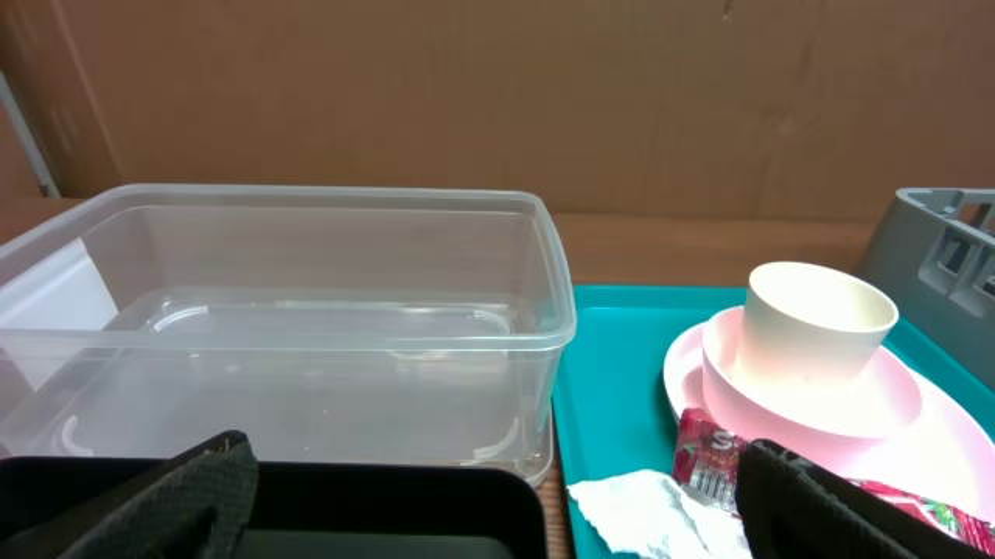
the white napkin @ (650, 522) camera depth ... 24.8 centimetres
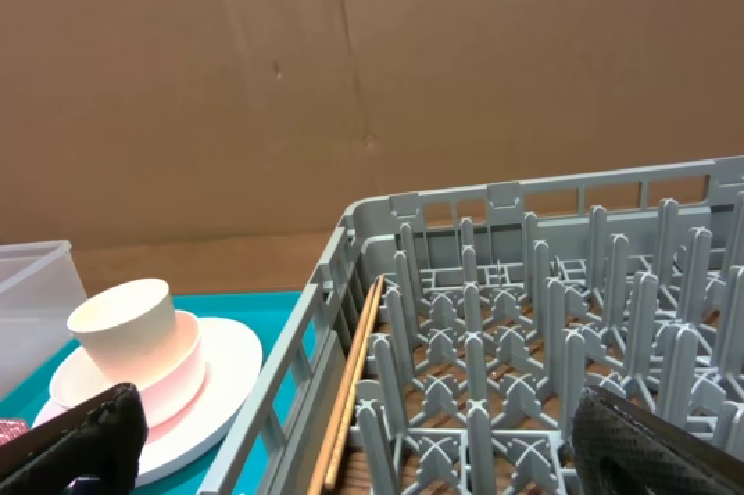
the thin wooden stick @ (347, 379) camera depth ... 33.3 centimetres
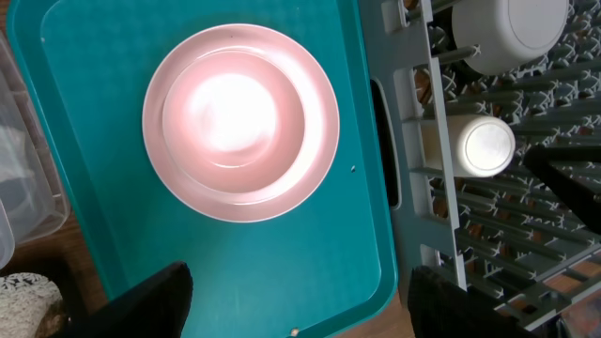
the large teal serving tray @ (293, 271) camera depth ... 35.0 centimetres
